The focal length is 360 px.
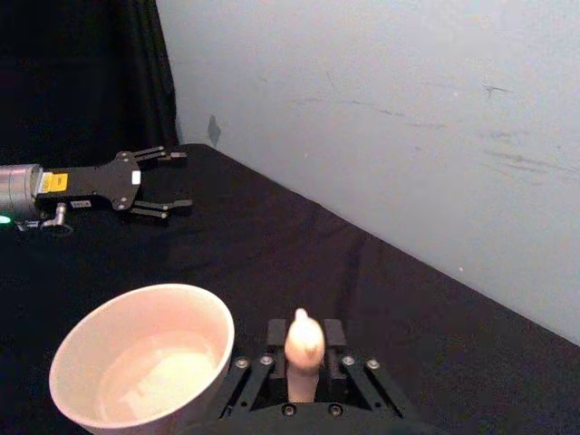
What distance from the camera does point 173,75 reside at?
91.3cm

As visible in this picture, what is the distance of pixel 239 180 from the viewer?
2.268 feet

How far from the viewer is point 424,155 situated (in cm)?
41.5

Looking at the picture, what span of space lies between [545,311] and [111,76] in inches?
38.32

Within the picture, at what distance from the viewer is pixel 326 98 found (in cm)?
51.1

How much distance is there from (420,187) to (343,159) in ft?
0.42

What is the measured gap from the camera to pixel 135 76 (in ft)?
2.92

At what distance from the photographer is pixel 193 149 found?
2.815 feet

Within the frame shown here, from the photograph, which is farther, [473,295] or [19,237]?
[19,237]

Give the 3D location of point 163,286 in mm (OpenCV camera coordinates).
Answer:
(-113, 63, 323)

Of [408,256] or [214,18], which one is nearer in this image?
[408,256]

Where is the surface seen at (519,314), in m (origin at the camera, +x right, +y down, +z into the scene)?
(0.251, 0.104, 0.383)

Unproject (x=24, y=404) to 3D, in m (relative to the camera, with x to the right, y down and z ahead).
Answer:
(-0.219, 0.156, 0.295)

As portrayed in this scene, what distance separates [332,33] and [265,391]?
0.46m

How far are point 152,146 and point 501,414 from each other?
94.3cm

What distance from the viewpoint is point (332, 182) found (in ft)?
1.84

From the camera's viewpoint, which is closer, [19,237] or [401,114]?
[401,114]

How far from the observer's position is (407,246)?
48.0 cm

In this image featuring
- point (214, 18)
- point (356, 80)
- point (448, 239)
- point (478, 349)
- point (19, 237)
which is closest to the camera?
point (478, 349)

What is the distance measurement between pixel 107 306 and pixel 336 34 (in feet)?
1.35

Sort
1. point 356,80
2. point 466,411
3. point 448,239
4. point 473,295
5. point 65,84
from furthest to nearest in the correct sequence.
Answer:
point 65,84 → point 356,80 → point 448,239 → point 473,295 → point 466,411

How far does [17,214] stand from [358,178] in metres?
0.41

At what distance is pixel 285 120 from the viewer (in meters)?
0.60
